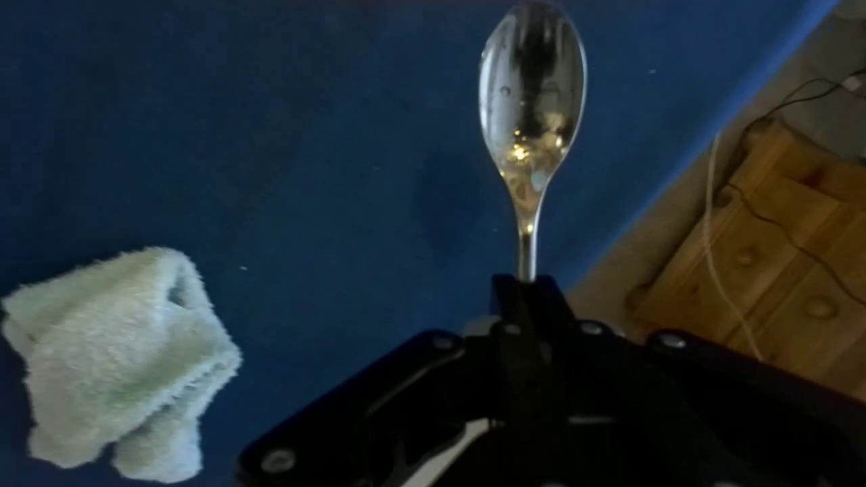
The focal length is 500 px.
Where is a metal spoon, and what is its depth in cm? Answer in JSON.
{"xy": [533, 88], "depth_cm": 15.9}
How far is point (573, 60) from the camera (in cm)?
15.7
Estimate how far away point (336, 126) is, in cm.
24.3
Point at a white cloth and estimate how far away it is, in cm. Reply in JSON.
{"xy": [121, 352], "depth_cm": 22.8}
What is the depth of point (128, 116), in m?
0.23
